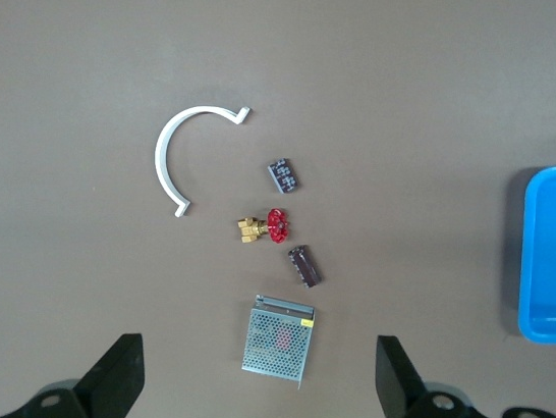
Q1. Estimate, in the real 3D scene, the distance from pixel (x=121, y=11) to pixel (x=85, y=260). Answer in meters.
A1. 0.406 meters

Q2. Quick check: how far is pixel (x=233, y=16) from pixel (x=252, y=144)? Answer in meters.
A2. 0.186 meters

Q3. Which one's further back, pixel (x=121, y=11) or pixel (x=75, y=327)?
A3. pixel (x=75, y=327)

